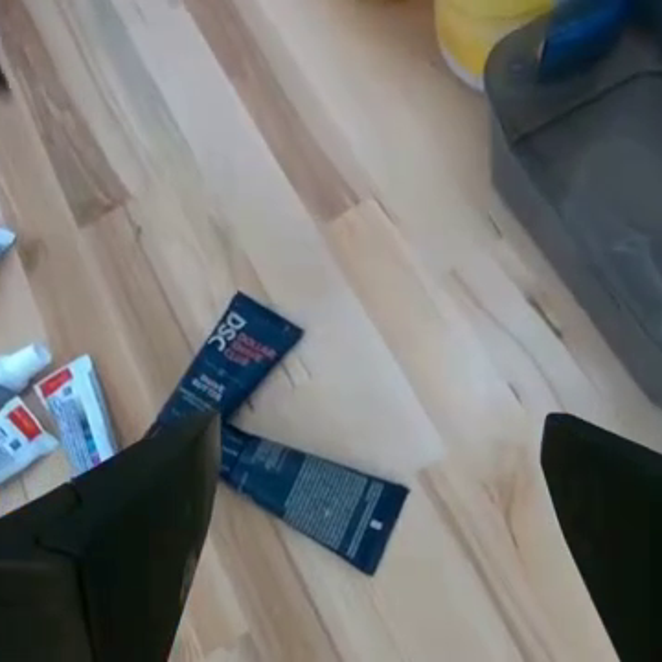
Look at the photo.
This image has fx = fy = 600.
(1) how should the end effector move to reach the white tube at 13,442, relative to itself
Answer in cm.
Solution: left: 18.8 cm, down: 12.0 cm, forward: 19.9 cm
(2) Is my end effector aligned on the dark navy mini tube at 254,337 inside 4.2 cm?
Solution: no
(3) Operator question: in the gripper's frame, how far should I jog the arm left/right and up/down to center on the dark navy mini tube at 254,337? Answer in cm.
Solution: left: 5.1 cm, down: 6.3 cm
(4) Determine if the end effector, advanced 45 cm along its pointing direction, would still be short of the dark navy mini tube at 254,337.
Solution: no
